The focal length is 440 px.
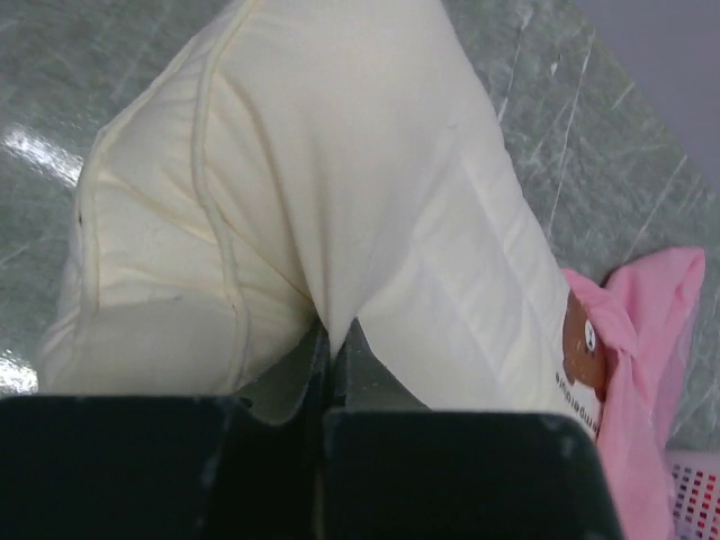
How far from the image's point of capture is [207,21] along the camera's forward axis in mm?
304

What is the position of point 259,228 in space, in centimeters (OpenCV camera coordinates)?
(-3.5, -1.6, 15.6)

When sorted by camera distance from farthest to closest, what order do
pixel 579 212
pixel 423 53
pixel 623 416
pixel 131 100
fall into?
pixel 579 212 > pixel 623 416 > pixel 131 100 > pixel 423 53

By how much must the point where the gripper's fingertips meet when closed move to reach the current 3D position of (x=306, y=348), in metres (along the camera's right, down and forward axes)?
(-0.007, 0.001, -0.039)

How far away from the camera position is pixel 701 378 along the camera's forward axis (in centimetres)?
63.4

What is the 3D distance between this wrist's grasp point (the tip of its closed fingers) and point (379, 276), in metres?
0.04

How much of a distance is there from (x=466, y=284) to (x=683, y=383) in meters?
0.57

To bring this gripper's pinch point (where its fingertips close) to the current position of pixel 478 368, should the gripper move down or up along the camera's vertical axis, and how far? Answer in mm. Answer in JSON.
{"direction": "down", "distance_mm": 32}

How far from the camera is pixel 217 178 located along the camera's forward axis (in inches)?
5.99

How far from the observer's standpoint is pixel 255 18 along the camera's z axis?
16.3 cm

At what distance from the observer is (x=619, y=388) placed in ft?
1.30

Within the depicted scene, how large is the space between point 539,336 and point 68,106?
331 millimetres

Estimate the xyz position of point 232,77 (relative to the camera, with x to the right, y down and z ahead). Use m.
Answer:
(-0.045, -0.069, 0.155)

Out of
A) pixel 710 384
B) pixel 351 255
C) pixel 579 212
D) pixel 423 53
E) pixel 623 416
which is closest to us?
pixel 351 255

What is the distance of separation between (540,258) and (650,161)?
0.39 m

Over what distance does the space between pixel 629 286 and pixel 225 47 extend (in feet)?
1.68

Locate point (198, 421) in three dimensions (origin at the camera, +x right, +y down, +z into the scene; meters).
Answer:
(-0.012, 0.011, 0.033)

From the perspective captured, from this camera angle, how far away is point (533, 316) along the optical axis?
0.29 meters

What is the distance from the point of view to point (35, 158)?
25.7cm

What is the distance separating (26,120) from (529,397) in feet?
1.12

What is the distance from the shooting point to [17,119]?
0.25m

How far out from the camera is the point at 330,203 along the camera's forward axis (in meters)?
0.16

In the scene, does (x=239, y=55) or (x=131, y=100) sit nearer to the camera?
(x=239, y=55)

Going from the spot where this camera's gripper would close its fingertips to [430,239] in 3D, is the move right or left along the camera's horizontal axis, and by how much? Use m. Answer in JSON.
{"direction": "right", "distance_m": 0.041}

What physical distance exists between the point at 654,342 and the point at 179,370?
1.771 feet

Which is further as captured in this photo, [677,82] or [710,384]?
[710,384]

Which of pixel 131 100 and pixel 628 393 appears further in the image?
pixel 628 393
